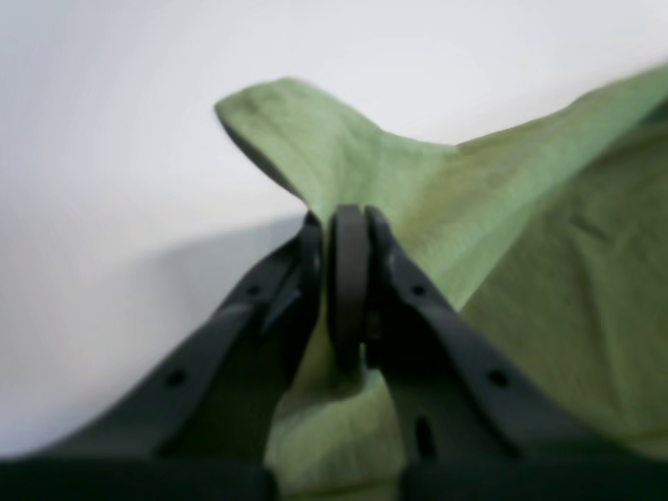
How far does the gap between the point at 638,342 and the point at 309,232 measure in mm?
178

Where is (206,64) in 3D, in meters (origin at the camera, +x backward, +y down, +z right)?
(-0.293, -0.143, -0.098)

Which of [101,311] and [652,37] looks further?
[101,311]

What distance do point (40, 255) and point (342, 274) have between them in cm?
30.6

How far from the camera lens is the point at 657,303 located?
0.18 m

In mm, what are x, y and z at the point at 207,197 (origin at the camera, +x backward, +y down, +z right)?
(-266, -37, -88)

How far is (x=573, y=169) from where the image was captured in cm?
18.6

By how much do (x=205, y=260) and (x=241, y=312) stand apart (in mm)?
190

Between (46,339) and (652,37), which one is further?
(46,339)

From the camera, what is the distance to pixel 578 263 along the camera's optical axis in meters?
0.19

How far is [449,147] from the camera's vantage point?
216 mm

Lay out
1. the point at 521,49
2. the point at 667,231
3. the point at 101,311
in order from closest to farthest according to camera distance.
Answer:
1. the point at 667,231
2. the point at 521,49
3. the point at 101,311

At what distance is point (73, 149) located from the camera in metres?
0.31

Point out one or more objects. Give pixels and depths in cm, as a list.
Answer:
- cloth (584, 244): 18.7 cm

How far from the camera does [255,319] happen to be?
0.252 feet

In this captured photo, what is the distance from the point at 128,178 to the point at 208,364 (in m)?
0.27

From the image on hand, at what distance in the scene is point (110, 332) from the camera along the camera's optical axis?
263 millimetres

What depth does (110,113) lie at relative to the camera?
309 millimetres
